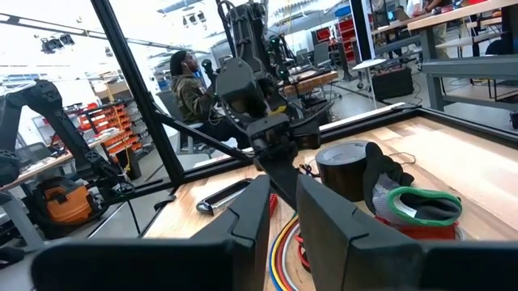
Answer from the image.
- How far away does the spool near (337, 173) sit from the point where this was shot, in inches?
- 17.0 in
- Tell me the sideways distance I'd have to cover to line up with the spool near (337, 173). (Unit: inches)
- Right 4.7 in
